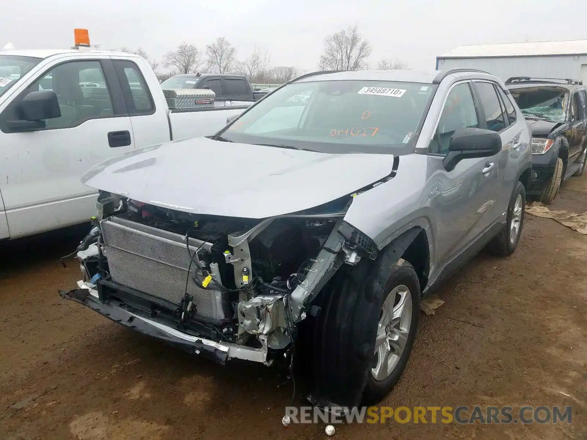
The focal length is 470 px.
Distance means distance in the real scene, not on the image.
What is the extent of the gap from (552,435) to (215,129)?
15.5 ft

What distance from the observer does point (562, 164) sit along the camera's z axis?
25.0 feet

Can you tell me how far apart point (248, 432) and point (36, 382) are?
1.41 m

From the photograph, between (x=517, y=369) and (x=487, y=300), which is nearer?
(x=517, y=369)

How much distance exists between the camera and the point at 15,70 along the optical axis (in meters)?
4.39

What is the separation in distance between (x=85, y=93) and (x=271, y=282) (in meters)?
3.38

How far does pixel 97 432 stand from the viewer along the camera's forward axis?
8.28 feet

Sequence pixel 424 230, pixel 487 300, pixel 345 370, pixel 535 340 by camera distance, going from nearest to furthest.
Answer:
pixel 345 370 → pixel 424 230 → pixel 535 340 → pixel 487 300

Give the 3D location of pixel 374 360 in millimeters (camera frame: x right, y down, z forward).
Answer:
(434, 759, 2541)

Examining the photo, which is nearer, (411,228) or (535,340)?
(411,228)

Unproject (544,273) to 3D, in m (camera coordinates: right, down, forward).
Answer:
(2.56, 0.55, 4.81)

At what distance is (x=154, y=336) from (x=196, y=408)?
52cm

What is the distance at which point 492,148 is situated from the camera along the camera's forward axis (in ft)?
9.64

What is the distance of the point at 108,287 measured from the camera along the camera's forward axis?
2945 mm

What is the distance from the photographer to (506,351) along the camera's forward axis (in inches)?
133

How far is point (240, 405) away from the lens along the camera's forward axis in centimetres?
275

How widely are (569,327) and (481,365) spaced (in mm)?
1057

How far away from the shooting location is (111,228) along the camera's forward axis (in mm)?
2852

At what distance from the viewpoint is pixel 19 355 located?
320cm

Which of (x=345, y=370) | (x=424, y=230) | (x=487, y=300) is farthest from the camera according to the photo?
(x=487, y=300)

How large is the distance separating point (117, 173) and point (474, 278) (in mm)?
3465

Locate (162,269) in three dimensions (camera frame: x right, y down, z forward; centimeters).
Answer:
(-74, 28, 266)

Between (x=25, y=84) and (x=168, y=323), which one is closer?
(x=168, y=323)
